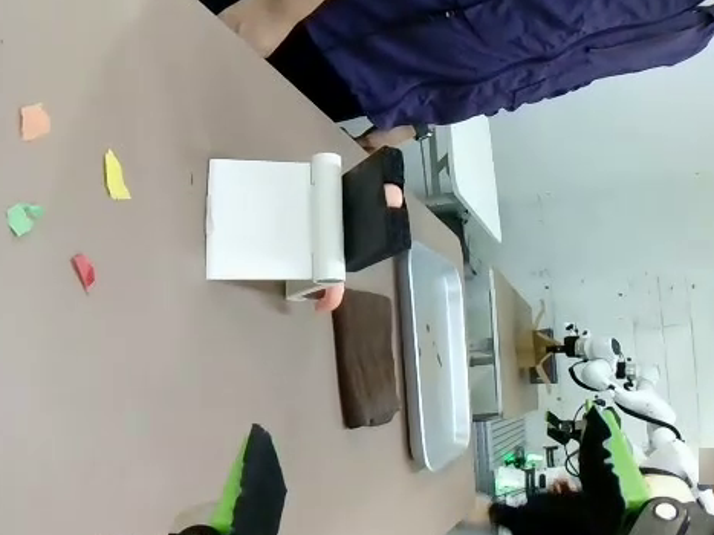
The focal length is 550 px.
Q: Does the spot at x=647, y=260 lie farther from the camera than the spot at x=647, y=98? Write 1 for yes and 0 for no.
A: 1
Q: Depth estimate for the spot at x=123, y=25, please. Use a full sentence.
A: The distance between the camera and the spot at x=123, y=25 comes out to 0.37 m.
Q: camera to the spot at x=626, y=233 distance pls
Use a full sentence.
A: From the lens, the spot at x=626, y=233 is about 3.93 m away.
